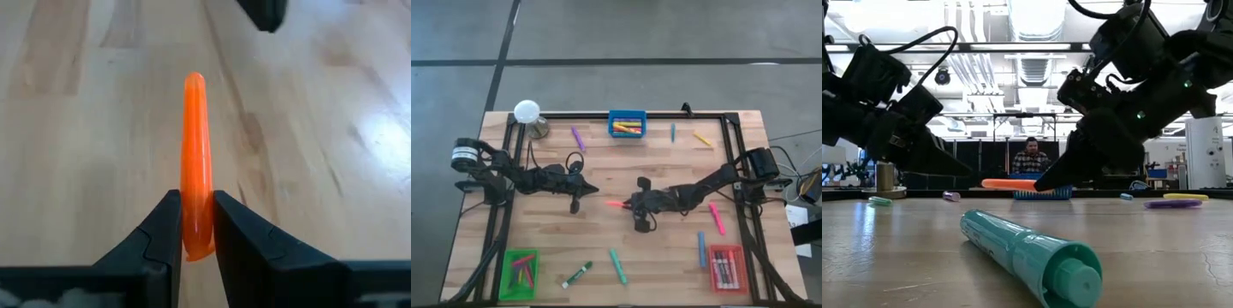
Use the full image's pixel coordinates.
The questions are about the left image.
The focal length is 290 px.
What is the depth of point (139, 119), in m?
0.171
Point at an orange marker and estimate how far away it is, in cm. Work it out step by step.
Pixel: (194, 151)
Opposite edges: (180, 166), (211, 165)
Size in pixels = √((211 − 180)² + (166 − 165)²) = 31 px
True size ≈ 1.3 cm
Distance from the camera = focal length × true size / size in pixels = 290 × 1.3 / 31 = 12.2 cm
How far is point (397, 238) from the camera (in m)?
0.143
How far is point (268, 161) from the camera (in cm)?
16.2
